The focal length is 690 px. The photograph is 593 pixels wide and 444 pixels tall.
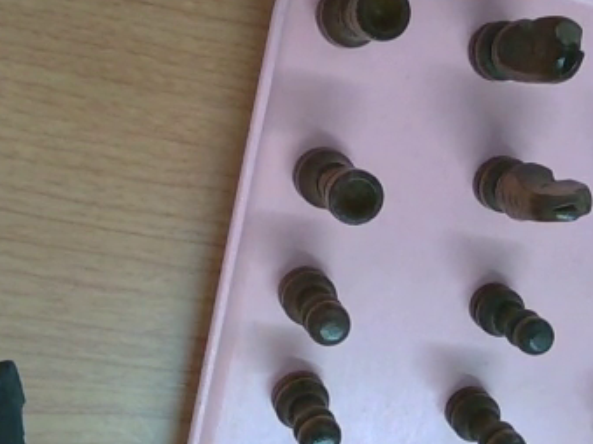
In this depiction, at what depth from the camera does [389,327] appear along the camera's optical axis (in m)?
0.208

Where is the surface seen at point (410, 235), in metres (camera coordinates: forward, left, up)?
(0.202, -0.033, -0.004)

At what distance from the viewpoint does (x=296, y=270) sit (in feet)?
0.641

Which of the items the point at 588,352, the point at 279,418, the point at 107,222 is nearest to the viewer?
the point at 107,222

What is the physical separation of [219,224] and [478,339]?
89 millimetres

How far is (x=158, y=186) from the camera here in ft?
0.605

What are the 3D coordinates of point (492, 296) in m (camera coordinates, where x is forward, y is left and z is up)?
(0.208, -0.059, -0.022)

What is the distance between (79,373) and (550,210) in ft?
0.433

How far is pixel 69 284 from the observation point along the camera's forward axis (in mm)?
185

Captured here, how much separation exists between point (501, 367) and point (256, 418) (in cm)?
7.9

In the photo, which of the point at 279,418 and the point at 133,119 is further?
the point at 279,418

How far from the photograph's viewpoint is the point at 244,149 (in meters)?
0.187

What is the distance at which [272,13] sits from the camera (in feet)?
0.551

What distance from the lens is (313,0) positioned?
0.178 meters

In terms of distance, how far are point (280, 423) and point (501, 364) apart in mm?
72

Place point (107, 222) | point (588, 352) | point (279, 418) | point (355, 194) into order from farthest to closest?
point (588, 352)
point (279, 418)
point (107, 222)
point (355, 194)

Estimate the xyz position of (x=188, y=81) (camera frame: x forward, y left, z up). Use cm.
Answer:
(18.0, 2.9, 3.7)

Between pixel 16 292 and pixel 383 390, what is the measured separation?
0.109 m

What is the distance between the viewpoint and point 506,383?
223 millimetres

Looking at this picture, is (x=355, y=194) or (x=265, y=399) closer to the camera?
(x=355, y=194)

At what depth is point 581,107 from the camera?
8.10 inches

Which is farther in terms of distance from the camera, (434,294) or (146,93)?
(434,294)

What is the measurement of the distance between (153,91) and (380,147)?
0.213ft
